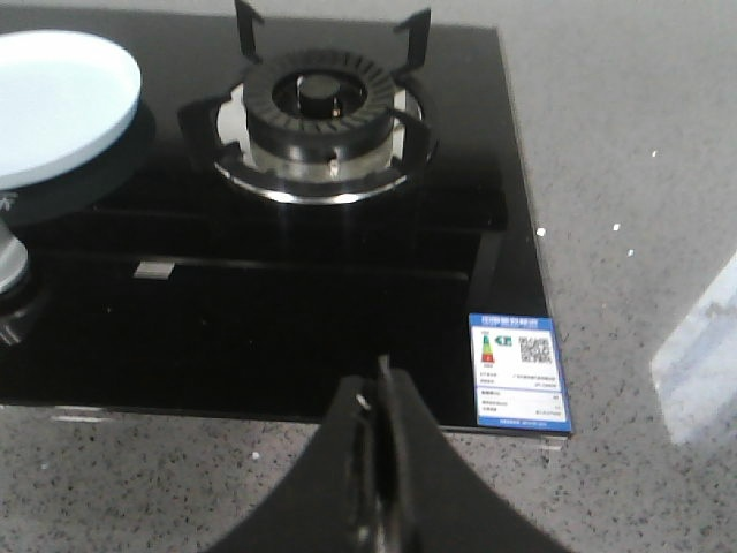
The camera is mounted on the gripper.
Q1. Exceeds 7cm in width: the blue-and-white energy label @ 518,371? Write 1 for yes and 0 for no.
A1. 0

Q2. What's the z-distance of the blue-and-white energy label @ 518,371 from the camera? Use centimetres.
A2. 29.8

